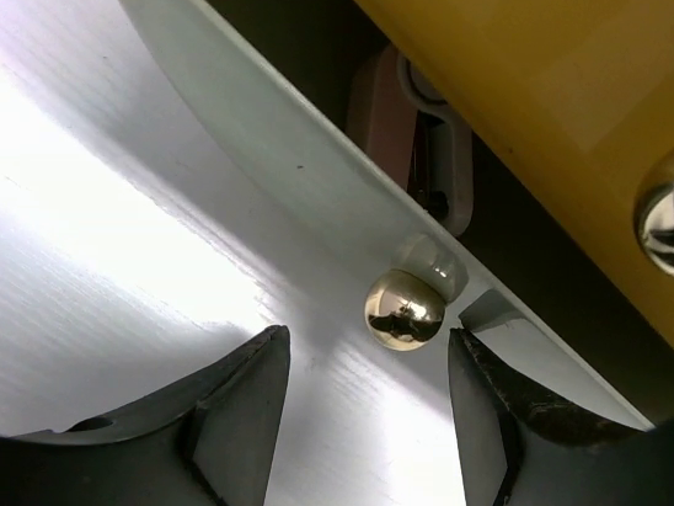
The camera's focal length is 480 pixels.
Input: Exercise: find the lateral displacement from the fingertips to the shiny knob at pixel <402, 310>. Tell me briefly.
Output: 0.4 inches right.
